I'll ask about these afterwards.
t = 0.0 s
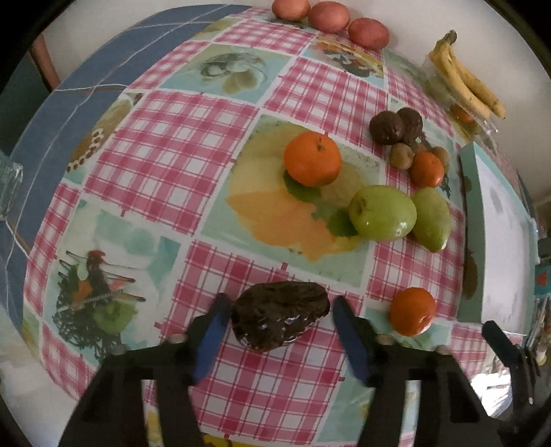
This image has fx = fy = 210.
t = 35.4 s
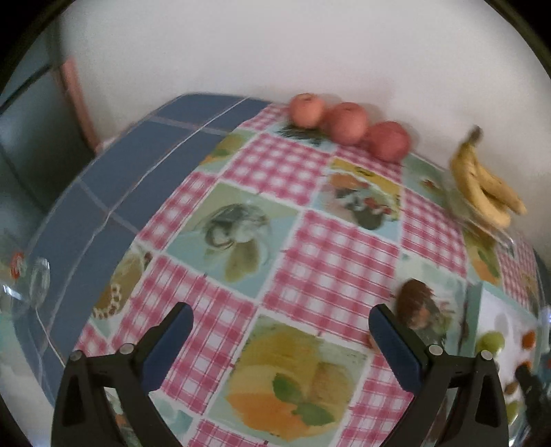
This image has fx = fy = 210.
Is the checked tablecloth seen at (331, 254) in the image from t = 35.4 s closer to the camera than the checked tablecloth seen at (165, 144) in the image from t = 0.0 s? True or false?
False
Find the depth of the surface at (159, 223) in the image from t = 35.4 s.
22 cm
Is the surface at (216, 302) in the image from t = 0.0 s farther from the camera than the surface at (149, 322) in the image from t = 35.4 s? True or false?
False
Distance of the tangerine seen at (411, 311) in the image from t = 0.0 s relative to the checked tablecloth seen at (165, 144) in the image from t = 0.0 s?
21 cm
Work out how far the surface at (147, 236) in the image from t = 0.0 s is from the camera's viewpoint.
12 cm
